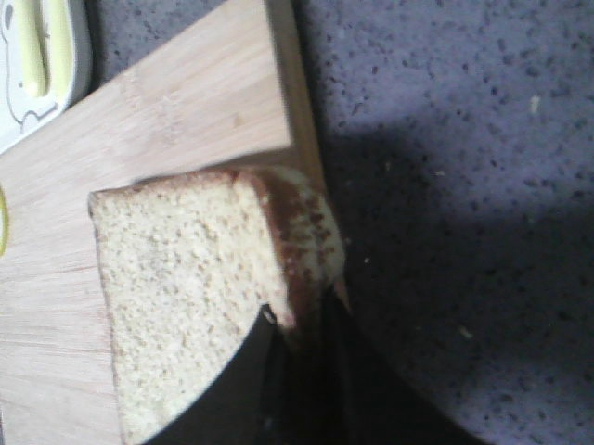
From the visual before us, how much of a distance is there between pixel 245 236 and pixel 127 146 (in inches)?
4.84

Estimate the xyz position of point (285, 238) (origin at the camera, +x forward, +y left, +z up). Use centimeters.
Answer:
(10.6, 0.2, -0.6)

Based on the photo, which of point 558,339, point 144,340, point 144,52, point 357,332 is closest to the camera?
point 357,332

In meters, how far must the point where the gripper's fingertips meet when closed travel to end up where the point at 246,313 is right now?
0.019

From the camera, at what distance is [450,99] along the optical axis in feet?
0.456

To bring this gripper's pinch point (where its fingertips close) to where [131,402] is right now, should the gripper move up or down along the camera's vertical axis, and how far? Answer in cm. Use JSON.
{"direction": "down", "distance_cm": 4.7}

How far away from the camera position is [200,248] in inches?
5.51

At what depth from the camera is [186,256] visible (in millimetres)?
147

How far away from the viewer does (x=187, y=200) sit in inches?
5.64

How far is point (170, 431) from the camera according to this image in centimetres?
6.5

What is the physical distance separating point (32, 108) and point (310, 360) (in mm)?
295

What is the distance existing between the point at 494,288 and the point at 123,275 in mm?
134

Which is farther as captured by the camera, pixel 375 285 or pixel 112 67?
pixel 112 67

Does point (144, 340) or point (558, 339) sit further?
point (144, 340)

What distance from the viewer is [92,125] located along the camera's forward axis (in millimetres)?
234

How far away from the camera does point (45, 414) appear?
293mm

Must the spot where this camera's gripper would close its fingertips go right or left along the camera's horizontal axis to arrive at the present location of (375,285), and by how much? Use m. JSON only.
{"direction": "right", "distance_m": 0.025}

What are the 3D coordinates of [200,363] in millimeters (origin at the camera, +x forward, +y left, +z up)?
(147, 30, -49)

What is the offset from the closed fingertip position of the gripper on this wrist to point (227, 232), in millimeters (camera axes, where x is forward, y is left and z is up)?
(11, 22, 26)

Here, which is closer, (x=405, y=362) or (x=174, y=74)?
(x=405, y=362)

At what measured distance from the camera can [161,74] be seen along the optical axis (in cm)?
19.6

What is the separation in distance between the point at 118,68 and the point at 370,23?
0.152 metres

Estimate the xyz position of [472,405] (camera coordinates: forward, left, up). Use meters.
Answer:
(0.140, -0.054, -0.059)

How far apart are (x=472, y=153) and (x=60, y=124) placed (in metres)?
0.220

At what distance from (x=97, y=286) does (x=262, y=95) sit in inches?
5.72

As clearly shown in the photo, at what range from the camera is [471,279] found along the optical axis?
138 mm

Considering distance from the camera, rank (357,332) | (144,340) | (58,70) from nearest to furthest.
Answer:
(357,332), (144,340), (58,70)
